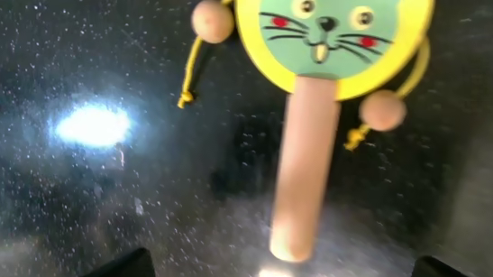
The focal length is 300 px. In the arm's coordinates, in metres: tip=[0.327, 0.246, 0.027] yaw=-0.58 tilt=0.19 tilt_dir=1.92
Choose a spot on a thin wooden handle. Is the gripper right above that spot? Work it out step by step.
Thin wooden handle: at (312, 112)
Going straight down, the gripper lands at: (286, 255)
Error right in the picture ~ 0.006 m
Error up in the picture ~ 0.049 m
Picture right, in the arm's axes = (cos(yaw), sin(yaw)) = (cos(-0.58), sin(-0.58)) = (0.836, -0.548)
Picture up, in the arm's axes = (-sin(yaw), cos(yaw)) = (0.548, 0.836)
Move = error right * picture right + error up * picture up = 0.006 * (0.836, -0.548) + 0.049 * (0.548, 0.836) = (0.032, 0.038) m
New position = tip + move = (0.327, 0.246) + (0.032, 0.038) = (0.359, 0.284) m
Distance to move = sqrt(0.032**2 + 0.038**2) = 0.050 m
Lined up (within 0.02 m)? 0.050 >= 0.02, so no
